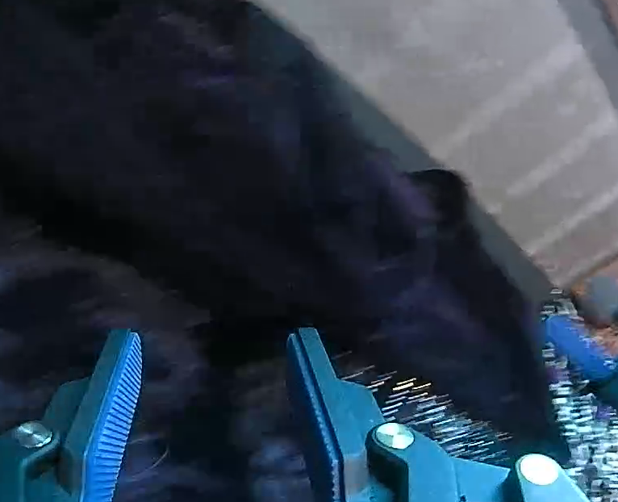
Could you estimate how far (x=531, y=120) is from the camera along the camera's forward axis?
740mm

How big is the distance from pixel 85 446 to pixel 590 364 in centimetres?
37.8

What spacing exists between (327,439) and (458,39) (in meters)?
0.678

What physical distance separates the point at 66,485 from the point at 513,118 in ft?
2.641

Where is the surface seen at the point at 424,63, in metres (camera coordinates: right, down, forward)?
(0.175, -0.263, 0.671)

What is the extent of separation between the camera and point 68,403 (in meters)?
0.082

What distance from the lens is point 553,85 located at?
688mm

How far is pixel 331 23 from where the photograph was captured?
2.048 ft

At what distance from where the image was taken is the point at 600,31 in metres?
0.613

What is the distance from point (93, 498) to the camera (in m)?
0.068

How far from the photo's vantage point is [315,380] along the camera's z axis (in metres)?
0.103

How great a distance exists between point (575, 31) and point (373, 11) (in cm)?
31.7

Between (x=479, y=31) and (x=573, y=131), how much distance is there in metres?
0.268

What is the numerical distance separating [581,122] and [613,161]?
139 mm

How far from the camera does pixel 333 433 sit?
87 mm

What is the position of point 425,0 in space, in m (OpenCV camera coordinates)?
(0.170, -0.327, 0.598)

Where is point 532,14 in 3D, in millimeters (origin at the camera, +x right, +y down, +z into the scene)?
(334, -318, 601)

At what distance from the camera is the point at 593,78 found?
0.675 m
